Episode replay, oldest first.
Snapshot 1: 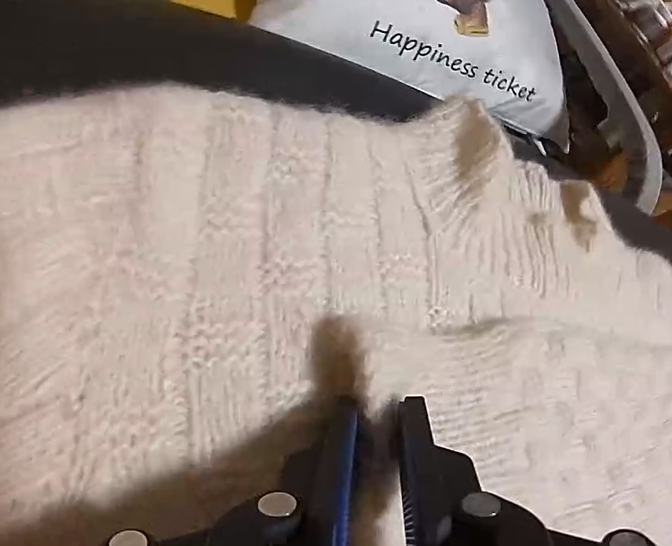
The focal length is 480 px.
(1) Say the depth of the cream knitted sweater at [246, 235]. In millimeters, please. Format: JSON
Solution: {"answer_mm": 136}
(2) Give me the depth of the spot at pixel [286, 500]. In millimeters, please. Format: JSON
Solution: {"answer_mm": 78}
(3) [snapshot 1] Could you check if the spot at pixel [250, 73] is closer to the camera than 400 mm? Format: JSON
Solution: {"answer": true}
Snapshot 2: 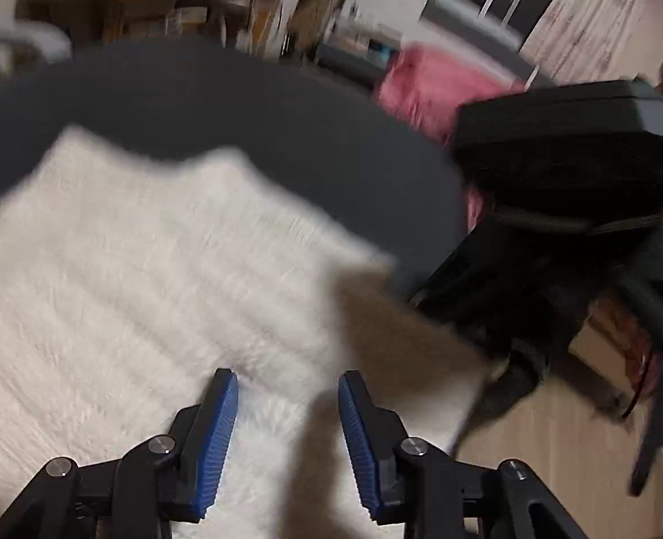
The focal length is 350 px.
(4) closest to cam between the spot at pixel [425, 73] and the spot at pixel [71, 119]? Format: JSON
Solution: {"answer": "spot at pixel [71, 119]"}
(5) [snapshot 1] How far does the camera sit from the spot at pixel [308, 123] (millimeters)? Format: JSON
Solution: {"answer_mm": 160}
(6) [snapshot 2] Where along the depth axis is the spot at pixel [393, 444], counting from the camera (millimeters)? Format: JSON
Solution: {"answer_mm": 80}
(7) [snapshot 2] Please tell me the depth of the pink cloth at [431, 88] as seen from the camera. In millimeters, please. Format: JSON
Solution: {"answer_mm": 840}
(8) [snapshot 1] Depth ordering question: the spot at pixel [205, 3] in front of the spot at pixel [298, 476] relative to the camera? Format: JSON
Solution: {"answer": false}
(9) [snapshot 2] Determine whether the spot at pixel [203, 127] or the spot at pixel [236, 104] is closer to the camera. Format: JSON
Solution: {"answer": "spot at pixel [203, 127]"}
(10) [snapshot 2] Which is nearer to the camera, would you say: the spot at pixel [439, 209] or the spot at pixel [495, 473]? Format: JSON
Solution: {"answer": "spot at pixel [495, 473]"}
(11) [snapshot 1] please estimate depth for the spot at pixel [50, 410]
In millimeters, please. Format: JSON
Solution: {"answer_mm": 92}
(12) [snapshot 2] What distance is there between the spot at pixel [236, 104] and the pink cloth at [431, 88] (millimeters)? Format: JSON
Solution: {"answer_mm": 719}
